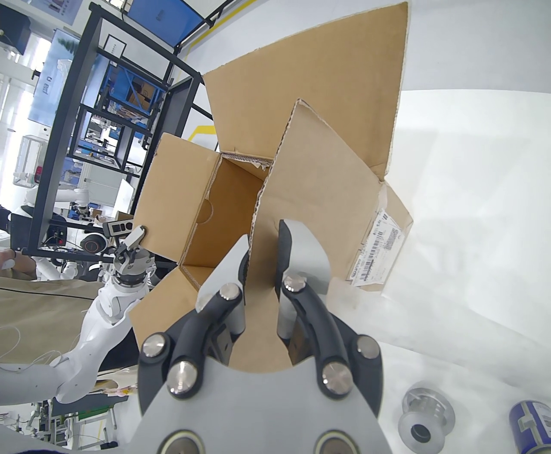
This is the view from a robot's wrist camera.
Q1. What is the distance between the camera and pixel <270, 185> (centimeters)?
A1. 10.7

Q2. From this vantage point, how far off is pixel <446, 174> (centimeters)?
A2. 27.2

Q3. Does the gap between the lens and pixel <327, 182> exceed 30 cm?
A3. nope

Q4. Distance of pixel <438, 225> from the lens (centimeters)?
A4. 27.2

